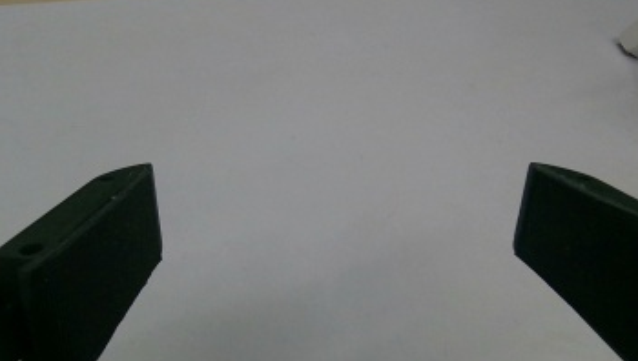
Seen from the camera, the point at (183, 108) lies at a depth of 26.0 cm.
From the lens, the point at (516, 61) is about 36.3 cm away.
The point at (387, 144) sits 26.1 cm from the camera.
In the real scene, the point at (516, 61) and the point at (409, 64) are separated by 10.9 cm, point to point.
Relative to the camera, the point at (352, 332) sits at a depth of 17.3 cm.
